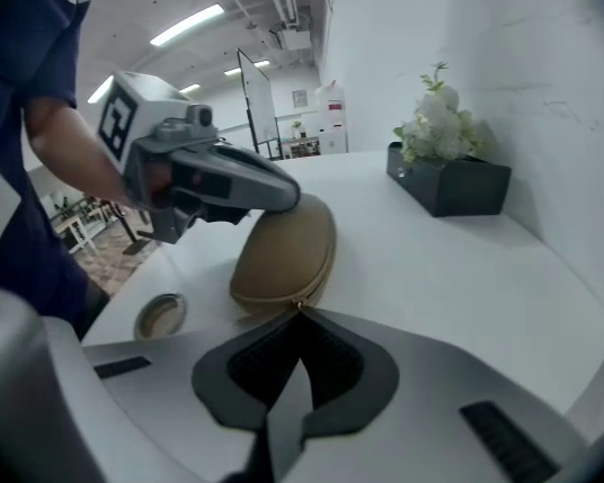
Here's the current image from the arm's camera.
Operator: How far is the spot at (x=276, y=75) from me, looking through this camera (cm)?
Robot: Roughly 374.0 cm from the viewpoint.
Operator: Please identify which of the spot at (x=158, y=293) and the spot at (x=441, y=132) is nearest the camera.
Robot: It looks like the spot at (x=158, y=293) is nearer.
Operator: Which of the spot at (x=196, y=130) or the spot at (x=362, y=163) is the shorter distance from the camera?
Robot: Should be the spot at (x=196, y=130).
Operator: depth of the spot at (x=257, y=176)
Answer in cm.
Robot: 12.1 cm.
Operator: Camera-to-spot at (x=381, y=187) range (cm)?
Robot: 33.0 cm or so.
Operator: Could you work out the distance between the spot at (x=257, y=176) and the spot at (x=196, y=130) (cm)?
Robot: 8.3 cm
